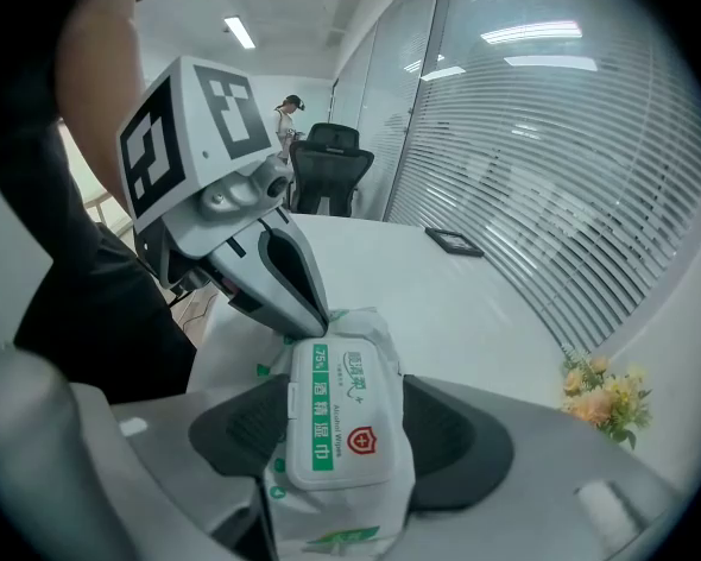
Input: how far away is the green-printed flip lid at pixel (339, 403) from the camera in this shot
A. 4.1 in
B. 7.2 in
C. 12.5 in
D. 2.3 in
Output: A. 4.1 in
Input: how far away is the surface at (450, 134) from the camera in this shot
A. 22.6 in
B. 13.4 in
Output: A. 22.6 in
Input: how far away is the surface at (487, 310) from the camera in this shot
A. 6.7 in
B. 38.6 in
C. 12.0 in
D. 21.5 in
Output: C. 12.0 in
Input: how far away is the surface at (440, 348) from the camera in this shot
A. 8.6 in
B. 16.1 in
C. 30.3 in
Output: A. 8.6 in
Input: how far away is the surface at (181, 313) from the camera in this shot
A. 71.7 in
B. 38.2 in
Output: B. 38.2 in
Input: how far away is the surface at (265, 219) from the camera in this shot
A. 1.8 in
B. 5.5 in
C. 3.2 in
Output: B. 5.5 in
